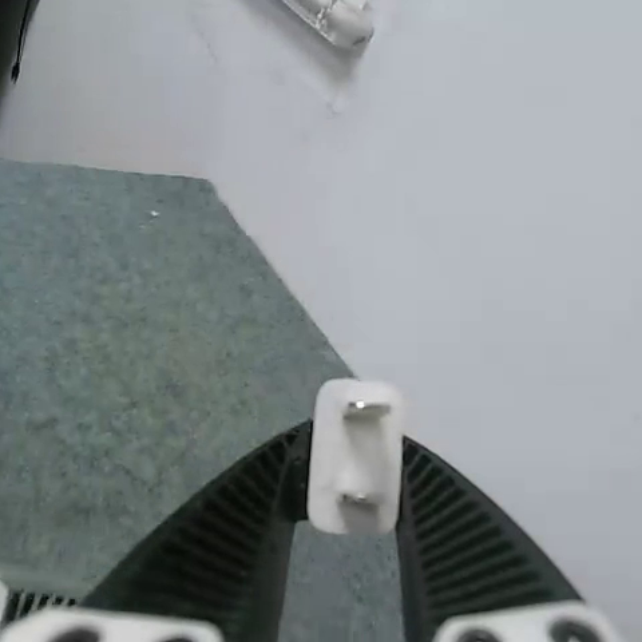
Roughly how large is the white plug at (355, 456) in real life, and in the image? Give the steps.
Physical size ≈ 3.0 cm
Opposite edges: (351, 532), (361, 380)
Apparent size = √((361 - 351)² + (532 - 380)²) = 152 px
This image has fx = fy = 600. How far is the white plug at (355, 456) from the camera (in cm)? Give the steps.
Depth = focal length · physical size / apparent size = 600 · 3.0 / 152 = 11.8 cm
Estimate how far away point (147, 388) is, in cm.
44.1
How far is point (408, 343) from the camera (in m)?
0.550
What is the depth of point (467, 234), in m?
0.521
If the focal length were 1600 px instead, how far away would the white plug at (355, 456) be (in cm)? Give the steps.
Depth = focal length · physical size / apparent size = 1600 · 3.0 / 152 = 31.6 cm
